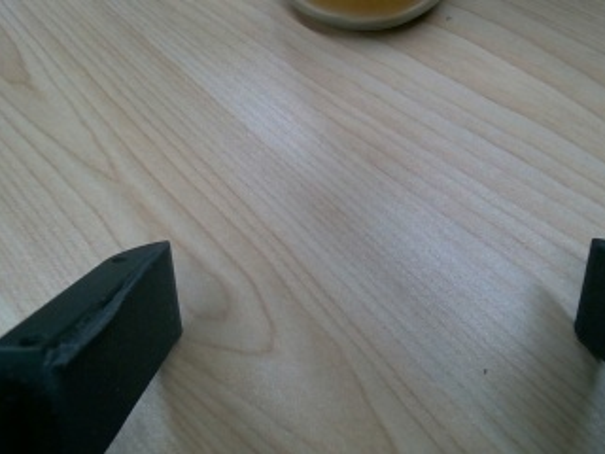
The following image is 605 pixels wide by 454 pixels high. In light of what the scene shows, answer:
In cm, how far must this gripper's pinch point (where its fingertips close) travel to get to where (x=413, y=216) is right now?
1.7

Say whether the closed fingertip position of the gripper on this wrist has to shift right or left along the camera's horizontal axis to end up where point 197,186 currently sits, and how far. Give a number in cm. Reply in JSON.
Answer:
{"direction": "left", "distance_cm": 5.0}

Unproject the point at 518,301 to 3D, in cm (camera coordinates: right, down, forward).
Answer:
(5.6, 1.9, 10.2)

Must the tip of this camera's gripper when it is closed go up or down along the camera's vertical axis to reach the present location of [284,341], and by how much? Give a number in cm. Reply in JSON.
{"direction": "down", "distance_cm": 2.2}

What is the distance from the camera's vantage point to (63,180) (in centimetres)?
13.3

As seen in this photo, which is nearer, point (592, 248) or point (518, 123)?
point (592, 248)

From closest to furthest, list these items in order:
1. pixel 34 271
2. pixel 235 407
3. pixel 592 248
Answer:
pixel 592 248 → pixel 235 407 → pixel 34 271

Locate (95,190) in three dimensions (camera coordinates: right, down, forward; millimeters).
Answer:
(-62, -11, 130)

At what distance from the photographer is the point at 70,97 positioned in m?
0.149

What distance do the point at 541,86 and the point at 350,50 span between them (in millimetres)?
67

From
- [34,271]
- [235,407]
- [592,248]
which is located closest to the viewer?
[592,248]

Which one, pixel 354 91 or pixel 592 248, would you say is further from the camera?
pixel 354 91

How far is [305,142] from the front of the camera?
0.426 feet

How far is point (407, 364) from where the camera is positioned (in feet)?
0.323

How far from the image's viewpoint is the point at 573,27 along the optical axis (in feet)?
0.464

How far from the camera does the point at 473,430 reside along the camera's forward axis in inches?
3.58

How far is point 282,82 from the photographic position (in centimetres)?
14.2

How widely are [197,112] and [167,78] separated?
21mm

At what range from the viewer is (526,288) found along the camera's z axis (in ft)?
0.338

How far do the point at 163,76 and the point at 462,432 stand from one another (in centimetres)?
14.4

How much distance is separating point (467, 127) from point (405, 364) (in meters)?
0.076

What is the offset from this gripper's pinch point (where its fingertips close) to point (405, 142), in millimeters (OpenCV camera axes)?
(14, -33, 15)

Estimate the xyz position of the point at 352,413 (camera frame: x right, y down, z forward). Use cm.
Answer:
(1.2, 4.4, 9.5)

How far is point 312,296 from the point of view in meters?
0.108

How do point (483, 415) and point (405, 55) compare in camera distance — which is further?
point (405, 55)

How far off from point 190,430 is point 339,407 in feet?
0.117
